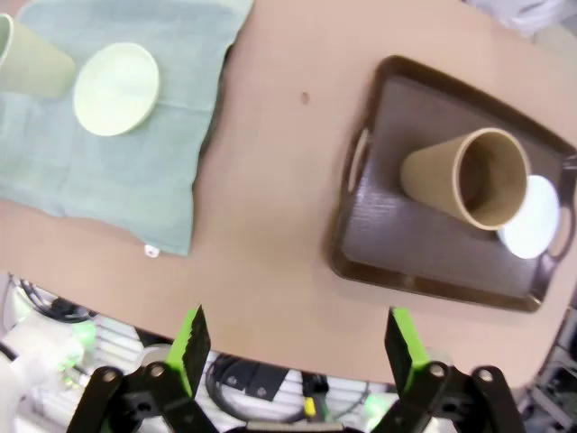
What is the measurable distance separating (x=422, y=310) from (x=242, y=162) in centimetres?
32.2

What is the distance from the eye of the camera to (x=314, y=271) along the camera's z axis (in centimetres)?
41.9

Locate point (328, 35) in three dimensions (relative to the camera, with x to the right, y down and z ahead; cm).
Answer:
(4.9, -24.0, 37.2)

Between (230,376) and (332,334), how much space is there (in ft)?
0.878

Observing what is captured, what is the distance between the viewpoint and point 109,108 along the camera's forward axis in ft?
1.054

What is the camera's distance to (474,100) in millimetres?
380

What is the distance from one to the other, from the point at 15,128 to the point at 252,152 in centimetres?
38.1

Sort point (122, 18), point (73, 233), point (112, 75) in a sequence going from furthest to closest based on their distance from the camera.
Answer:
point (73, 233)
point (122, 18)
point (112, 75)

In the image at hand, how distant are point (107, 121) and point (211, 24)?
17.2cm

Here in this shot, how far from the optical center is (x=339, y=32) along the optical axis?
0.371m

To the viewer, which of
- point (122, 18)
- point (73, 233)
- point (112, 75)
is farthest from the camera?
point (73, 233)

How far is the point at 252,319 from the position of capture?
1.399 feet

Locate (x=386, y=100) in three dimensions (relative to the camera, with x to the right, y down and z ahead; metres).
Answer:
(0.122, -0.155, 0.385)

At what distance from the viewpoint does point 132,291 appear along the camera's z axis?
1.360ft

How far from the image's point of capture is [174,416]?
0.076 meters

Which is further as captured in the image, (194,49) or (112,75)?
(194,49)

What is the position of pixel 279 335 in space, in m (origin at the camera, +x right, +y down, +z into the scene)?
(-0.015, 0.154, 0.431)

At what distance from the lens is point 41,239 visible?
1.305 ft

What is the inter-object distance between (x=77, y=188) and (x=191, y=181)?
6.65 inches

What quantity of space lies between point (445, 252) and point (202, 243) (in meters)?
0.329

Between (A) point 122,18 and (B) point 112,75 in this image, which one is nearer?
(B) point 112,75

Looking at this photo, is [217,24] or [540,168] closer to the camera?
[217,24]

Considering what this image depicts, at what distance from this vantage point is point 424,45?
37.6cm
